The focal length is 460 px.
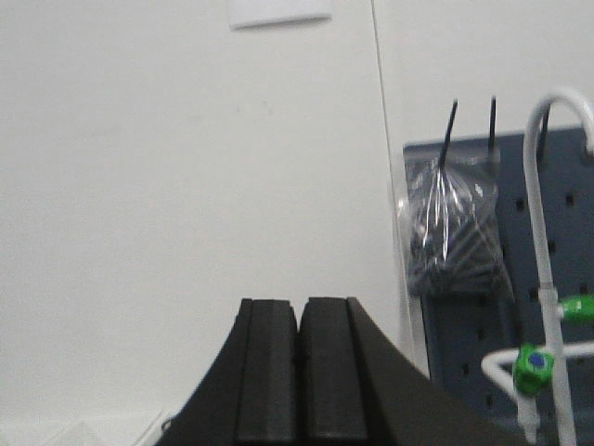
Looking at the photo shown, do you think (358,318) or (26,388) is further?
(26,388)

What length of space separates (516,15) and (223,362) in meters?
1.030

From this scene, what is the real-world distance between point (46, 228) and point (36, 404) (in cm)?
33.1

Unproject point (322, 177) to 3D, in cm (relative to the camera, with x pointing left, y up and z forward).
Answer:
(-4.8, 6.1, 90.4)

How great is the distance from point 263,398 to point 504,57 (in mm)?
990

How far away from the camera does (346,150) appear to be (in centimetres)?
90.7

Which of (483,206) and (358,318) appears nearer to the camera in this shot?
(358,318)

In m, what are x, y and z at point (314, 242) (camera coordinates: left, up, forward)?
(-0.031, -0.066, 0.895)

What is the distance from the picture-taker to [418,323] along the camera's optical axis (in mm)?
867

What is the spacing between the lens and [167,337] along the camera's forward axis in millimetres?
882

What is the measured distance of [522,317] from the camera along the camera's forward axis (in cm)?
85.1

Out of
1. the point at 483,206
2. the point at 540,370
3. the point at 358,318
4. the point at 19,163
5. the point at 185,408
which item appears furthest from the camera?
the point at 19,163

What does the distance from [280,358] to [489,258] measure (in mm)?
788

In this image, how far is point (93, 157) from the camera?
2.966 feet

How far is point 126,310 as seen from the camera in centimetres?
88.5

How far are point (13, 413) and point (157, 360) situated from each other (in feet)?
0.933

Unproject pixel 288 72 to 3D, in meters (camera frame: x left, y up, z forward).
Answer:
(0.020, 0.270, 0.915)

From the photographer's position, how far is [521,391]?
54.9 centimetres

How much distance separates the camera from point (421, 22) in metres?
0.919

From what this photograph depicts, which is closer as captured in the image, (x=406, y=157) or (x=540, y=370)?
(x=540, y=370)

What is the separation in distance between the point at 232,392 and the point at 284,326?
2.2 centimetres

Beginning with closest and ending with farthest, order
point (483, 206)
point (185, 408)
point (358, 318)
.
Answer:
point (185, 408), point (358, 318), point (483, 206)

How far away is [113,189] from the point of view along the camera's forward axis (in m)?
0.901
